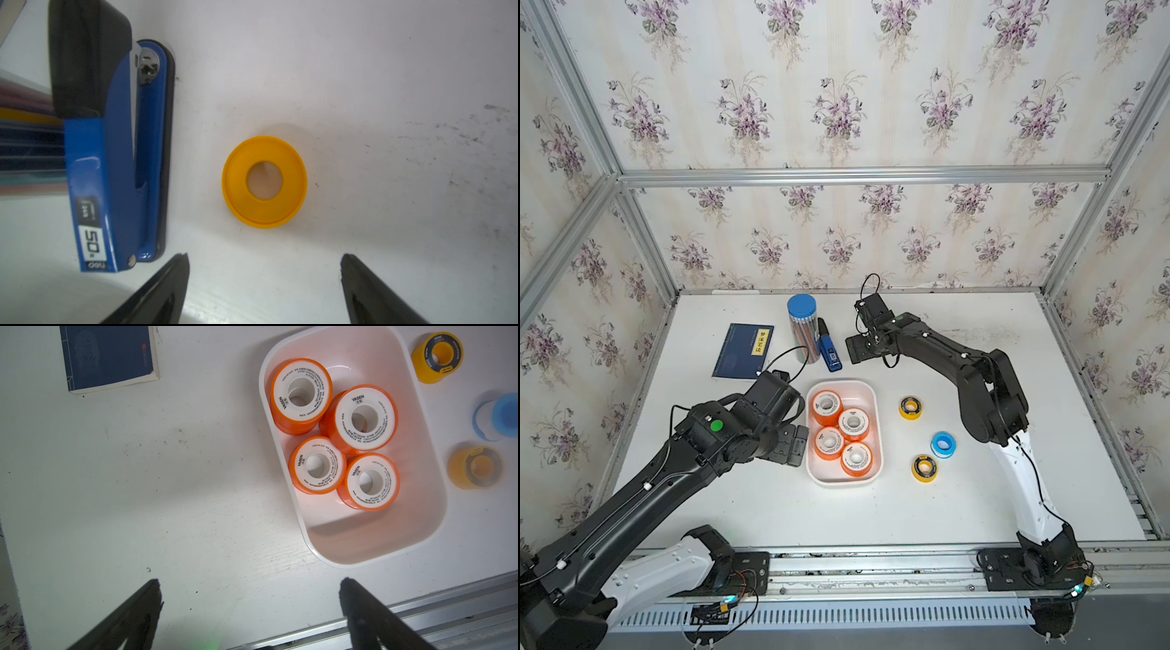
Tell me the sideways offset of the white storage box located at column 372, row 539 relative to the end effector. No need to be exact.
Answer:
Right 6 in
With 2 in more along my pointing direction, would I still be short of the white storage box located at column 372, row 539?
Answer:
Yes
